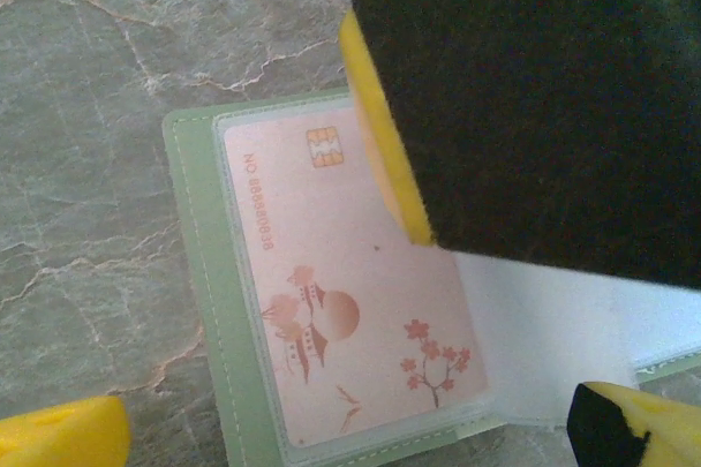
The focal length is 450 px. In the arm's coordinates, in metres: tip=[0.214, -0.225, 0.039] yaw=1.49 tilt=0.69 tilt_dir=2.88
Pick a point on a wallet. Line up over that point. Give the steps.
Wallet: at (368, 348)
Going straight down, the gripper lands at: (334, 395)
Gap right in the picture ~ 0.008 m
Gap up in the picture ~ 0.012 m
Picture right, in the arm's axes = (cos(yaw), sin(yaw)) = (cos(1.49), sin(1.49)) = (0.081, 0.997)
Picture up, in the arm's axes = (-sin(yaw), cos(yaw)) = (-0.997, 0.081)
Move = gap right * picture right + gap up * picture up = 0.008 * (0.081, 0.997) + 0.012 * (-0.997, 0.081) = (-0.011, 0.009) m
Goal = tip + move = (0.214, -0.225) + (-0.011, 0.009) = (0.203, -0.216) m
Distance to move = sqrt((-0.011)**2 + 0.009**2) = 0.014 m
Already lined up (within 0.02 m)? 0.014 < 0.02, so yes
